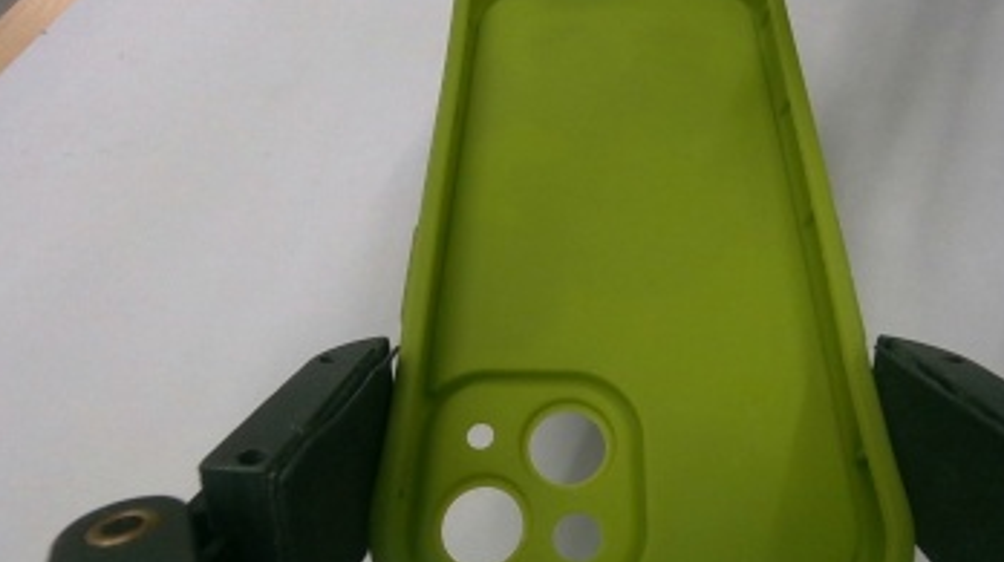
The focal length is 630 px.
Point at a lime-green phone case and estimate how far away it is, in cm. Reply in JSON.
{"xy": [633, 298], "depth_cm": 10.0}
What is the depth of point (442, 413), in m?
0.092
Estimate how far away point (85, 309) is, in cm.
21.8
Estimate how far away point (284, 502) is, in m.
0.062
